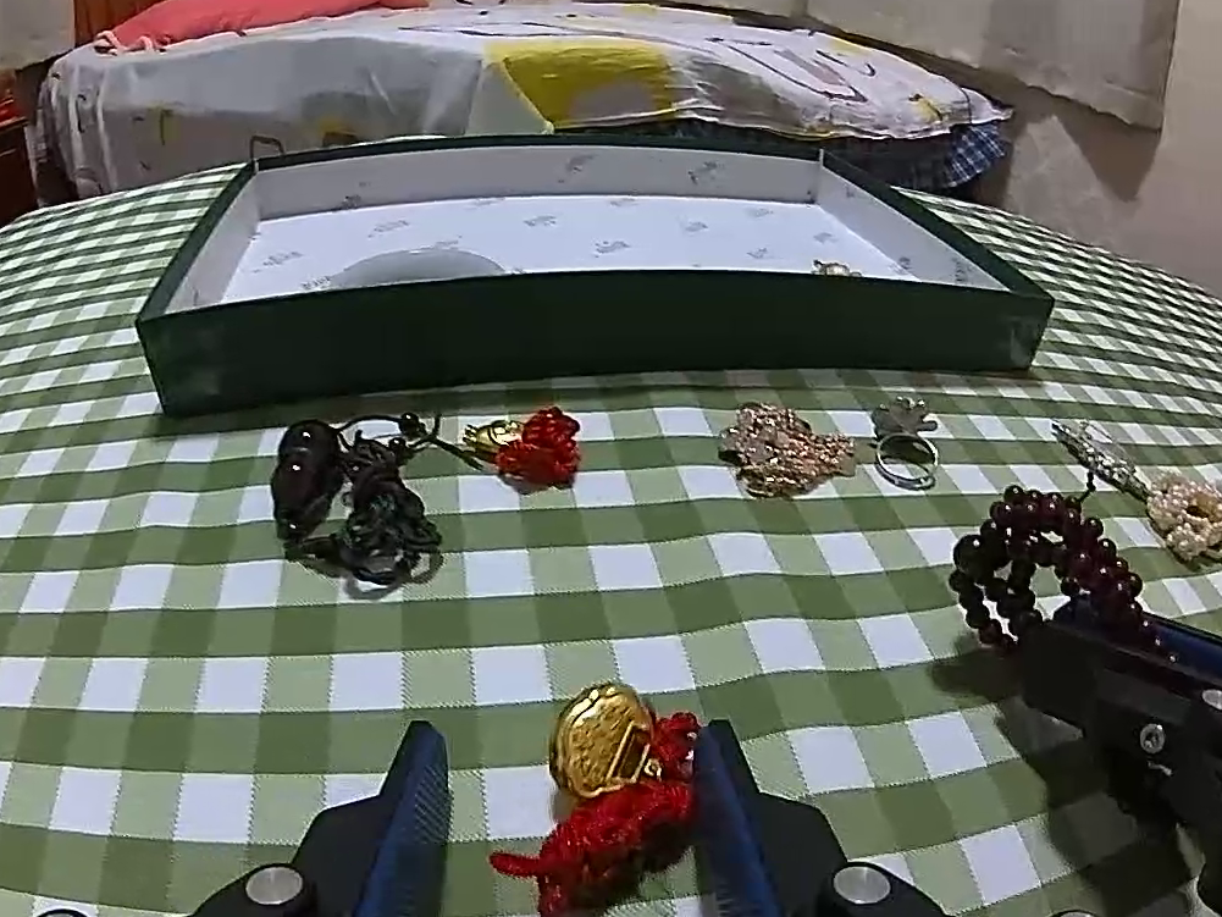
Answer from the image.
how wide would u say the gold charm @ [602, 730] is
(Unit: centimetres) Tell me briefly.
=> The gold charm @ [602, 730] has a width of 1.9 centimetres.
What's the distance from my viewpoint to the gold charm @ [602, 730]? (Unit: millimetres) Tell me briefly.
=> The gold charm @ [602, 730] is at a depth of 120 millimetres.
